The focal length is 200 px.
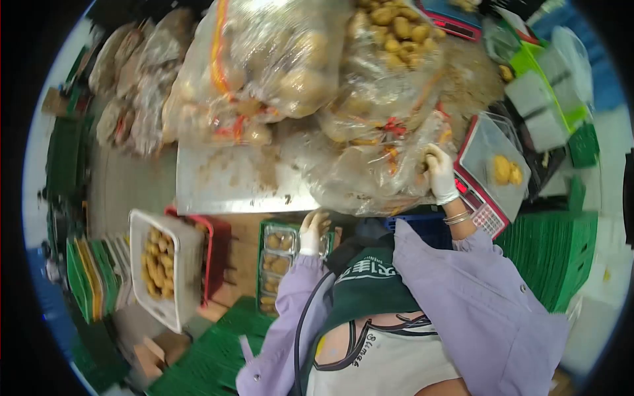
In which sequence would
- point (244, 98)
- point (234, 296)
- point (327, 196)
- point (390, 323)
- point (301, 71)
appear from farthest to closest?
point (234, 296) → point (327, 196) → point (244, 98) → point (301, 71) → point (390, 323)

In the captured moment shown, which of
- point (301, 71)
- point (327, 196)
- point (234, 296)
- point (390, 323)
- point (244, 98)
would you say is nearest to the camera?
point (390, 323)

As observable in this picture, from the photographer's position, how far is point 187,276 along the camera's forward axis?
81.4 cm

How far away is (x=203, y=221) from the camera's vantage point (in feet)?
3.236

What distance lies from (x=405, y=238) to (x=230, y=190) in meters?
0.516

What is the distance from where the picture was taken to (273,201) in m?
0.571

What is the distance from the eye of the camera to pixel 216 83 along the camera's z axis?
0.799ft

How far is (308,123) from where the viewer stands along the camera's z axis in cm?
56.8

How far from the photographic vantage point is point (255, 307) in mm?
1059

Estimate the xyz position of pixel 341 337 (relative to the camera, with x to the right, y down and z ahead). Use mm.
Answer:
(12, 168, 209)

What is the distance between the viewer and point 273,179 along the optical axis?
579 mm

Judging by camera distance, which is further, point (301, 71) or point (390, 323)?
point (301, 71)

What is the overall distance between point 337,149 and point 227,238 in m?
1.054

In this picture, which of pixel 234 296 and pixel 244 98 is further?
pixel 234 296

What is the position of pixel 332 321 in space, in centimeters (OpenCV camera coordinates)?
(0.1, 16.6, 24.4)

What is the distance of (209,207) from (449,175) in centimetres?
67.8

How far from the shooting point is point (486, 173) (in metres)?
0.447

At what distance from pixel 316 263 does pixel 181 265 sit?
2.487 feet

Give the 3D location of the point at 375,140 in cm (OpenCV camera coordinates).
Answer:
(11.2, -15.3, 48.9)

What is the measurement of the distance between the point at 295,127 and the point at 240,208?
0.297m

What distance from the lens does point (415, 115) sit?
454mm

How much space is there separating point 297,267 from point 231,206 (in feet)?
1.033

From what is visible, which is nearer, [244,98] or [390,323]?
[390,323]
